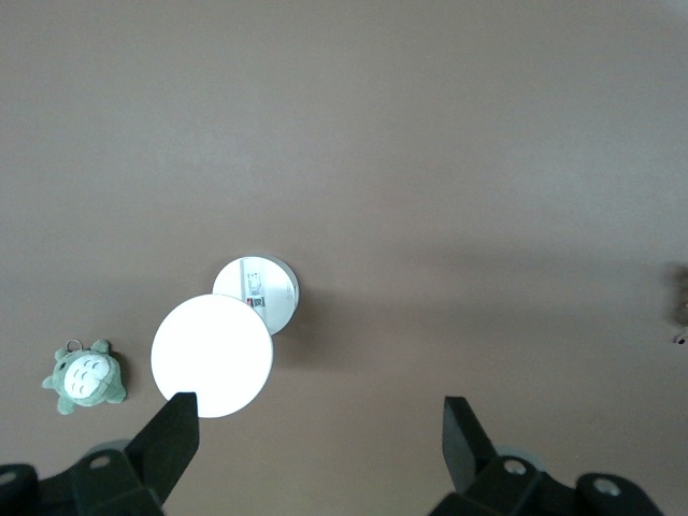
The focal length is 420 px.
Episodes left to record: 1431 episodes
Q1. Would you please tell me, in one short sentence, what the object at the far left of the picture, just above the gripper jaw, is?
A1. It is a small plush toy with a metal ring on top.

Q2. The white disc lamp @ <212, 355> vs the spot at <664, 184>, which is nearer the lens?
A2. white disc lamp @ <212, 355>

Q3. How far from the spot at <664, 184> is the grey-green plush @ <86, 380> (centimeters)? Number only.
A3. 85.6

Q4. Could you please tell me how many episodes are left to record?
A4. 1431 episodes

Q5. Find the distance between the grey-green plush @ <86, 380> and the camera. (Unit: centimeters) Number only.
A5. 57.9

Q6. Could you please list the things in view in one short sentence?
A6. In view are a pale green plush toy, two white round objects, a partly visible dark item at the right edge and two black gripper jaws.

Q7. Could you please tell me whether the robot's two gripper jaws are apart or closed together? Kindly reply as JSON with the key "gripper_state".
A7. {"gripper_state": "apart"}

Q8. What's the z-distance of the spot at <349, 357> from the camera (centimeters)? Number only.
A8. 62.8

